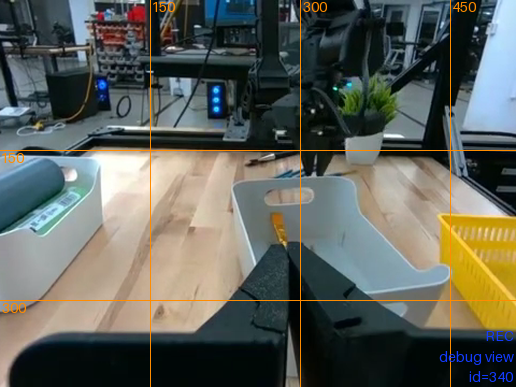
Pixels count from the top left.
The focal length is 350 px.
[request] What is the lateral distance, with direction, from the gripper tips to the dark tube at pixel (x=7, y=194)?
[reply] left by 0.258 m
